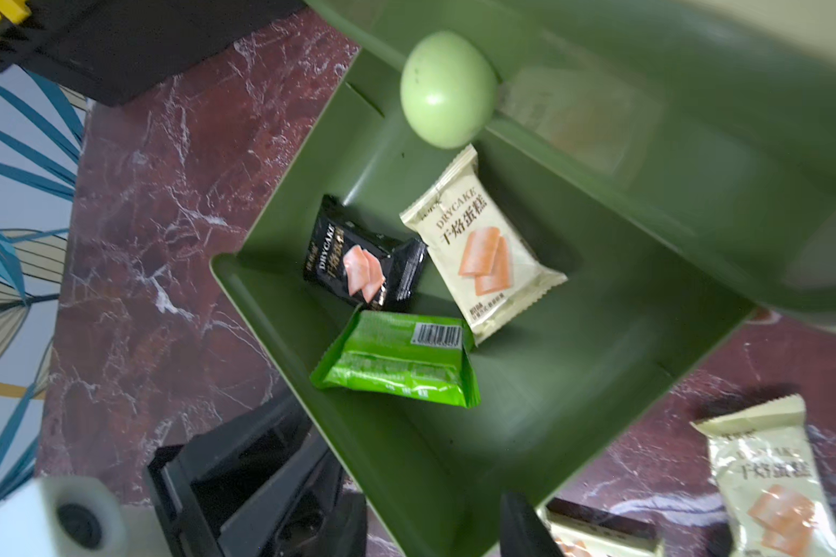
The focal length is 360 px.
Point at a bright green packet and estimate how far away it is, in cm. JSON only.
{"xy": [401, 355], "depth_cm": 17.6}
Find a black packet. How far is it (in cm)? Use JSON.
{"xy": [337, 235], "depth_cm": 22.2}
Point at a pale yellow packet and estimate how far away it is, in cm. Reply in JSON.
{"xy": [790, 552], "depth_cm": 19.0}
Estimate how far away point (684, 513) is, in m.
0.22
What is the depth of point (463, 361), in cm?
17.2
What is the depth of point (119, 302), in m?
0.45
